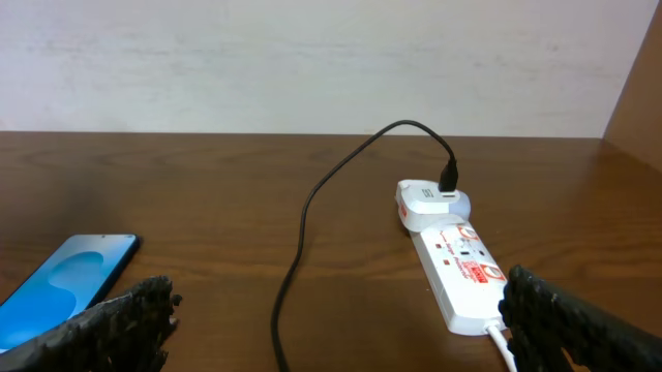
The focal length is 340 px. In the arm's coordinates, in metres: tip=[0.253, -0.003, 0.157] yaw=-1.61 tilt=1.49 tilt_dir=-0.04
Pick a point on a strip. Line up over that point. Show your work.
Strip: at (462, 277)
Going straight down, the gripper lands: below the picture
Gap right in the picture ~ 0.117 m
Gap up in the picture ~ 0.149 m
Picture right, in the arm's axes = (cos(yaw), sin(yaw)) = (cos(-1.61), sin(-1.61)) = (-0.039, -0.999)
Picture up, in the arm's axes = (-sin(yaw), cos(yaw)) = (0.999, -0.039)
Move = gap right * picture right + gap up * picture up = 0.117 * (-0.039, -0.999) + 0.149 * (0.999, -0.039) = (0.144, -0.123) m
Target = tip + move = (0.253, -0.003) + (0.144, -0.123) = (0.397, -0.126) m
Length of the move = sqrt(0.144**2 + (-0.123)**2) = 0.189 m
Lined up before moving (within 0.02 m)? 0.189 >= 0.02, so no
